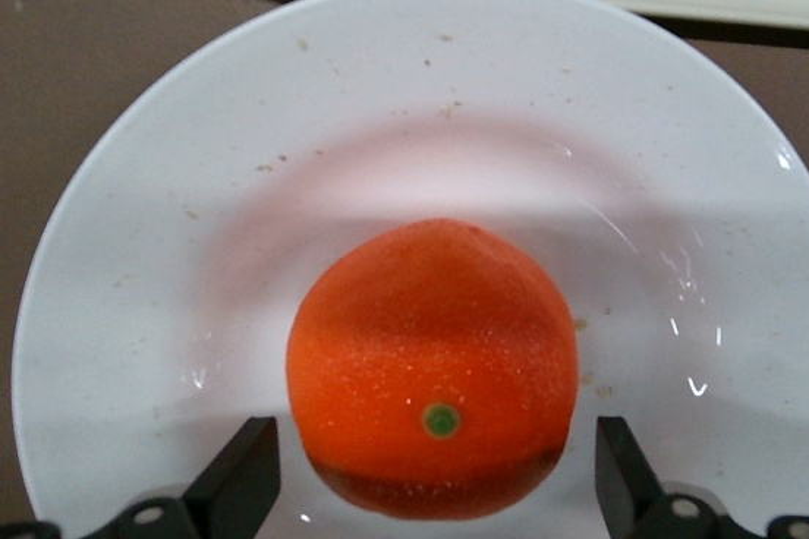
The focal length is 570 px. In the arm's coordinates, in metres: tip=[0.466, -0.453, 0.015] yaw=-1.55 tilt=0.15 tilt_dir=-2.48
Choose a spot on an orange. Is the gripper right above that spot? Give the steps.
Orange: at (433, 372)
Where the gripper would land: (438, 431)
Offset right in the image ≈ 0.000 m
Offset up in the image ≈ 0.037 m
Image right, in the arm's axes = (cos(yaw), sin(yaw)) = (cos(-1.55), sin(-1.55)) = (0.021, -1.000)
Image up, in the arm's axes = (-sin(yaw), cos(yaw)) = (1.000, 0.021)
Move = offset right × image right + offset up × image up = 0.000 × (0.021, -1.000) + 0.037 × (1.000, 0.021) = (0.037, 0.001) m
New position = tip + move = (0.466, -0.453) + (0.037, 0.001) = (0.503, -0.452) m
Distance to move = √(0.037² + 0.001²) = 0.037 m
Lined up (within 0.02 m)? 0.037 ≥ 0.02, so no
